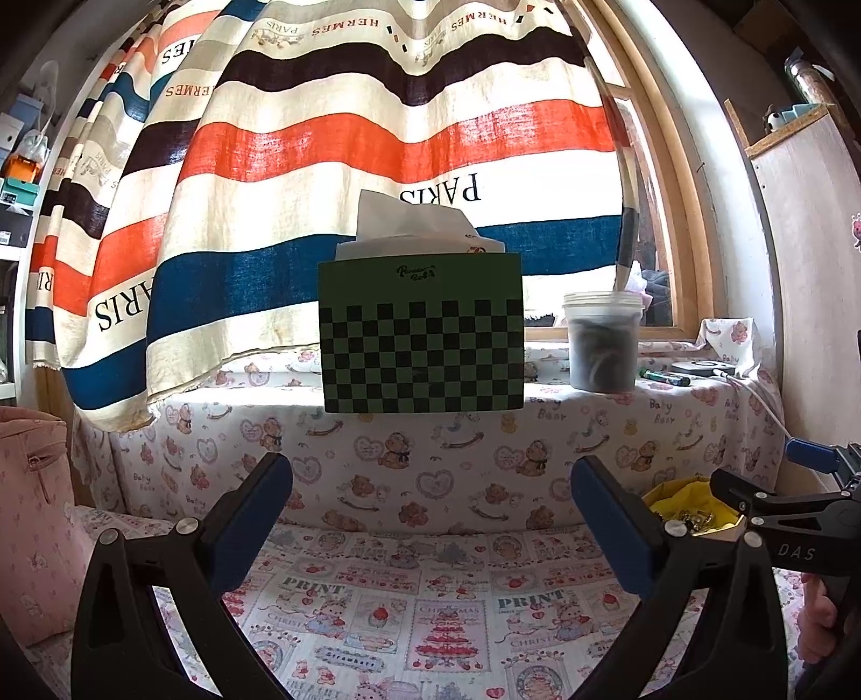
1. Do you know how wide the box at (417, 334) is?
169 millimeters
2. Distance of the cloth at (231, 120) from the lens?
222 millimeters
